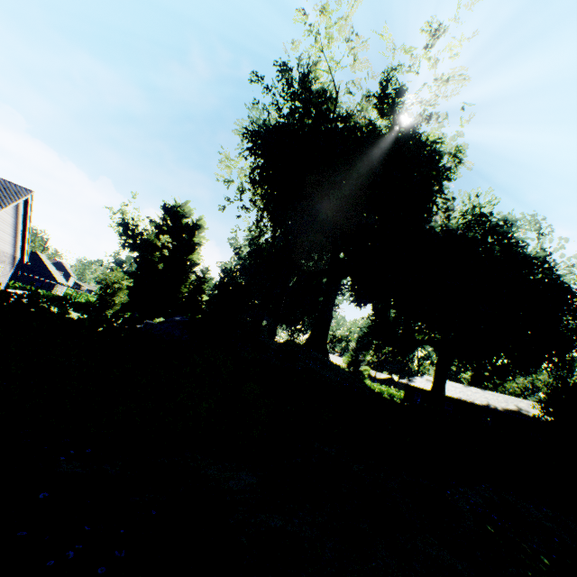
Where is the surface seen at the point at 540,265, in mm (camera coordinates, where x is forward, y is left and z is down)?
(29328, -25616, -2337)

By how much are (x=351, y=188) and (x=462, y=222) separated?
13.7 m

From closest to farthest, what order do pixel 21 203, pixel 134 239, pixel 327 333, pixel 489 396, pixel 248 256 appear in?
pixel 21 203, pixel 327 333, pixel 489 396, pixel 134 239, pixel 248 256

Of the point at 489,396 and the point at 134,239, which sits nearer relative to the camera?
the point at 489,396

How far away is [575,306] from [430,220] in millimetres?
16078

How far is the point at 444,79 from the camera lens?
1596cm

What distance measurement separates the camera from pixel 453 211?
28.5 m

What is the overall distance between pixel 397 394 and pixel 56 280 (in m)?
82.8

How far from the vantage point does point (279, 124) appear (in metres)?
16.9

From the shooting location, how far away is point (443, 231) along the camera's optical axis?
3058 cm

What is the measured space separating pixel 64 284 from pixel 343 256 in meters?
58.3

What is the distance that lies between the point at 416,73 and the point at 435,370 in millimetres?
32938

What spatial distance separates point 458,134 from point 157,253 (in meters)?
41.3

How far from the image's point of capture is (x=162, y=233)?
50.9 m

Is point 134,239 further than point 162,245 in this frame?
No

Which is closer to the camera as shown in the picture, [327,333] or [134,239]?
[327,333]

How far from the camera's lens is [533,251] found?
28250 millimetres

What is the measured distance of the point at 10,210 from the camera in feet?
61.2

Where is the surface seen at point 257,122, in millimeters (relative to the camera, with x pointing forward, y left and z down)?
(28062, 3025, -16180)

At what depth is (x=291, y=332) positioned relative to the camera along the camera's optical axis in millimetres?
66062

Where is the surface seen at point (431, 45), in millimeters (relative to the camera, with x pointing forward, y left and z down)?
(14602, -7232, -12297)

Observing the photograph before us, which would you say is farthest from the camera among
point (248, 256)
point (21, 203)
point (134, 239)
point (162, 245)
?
point (248, 256)

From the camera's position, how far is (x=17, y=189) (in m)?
18.8
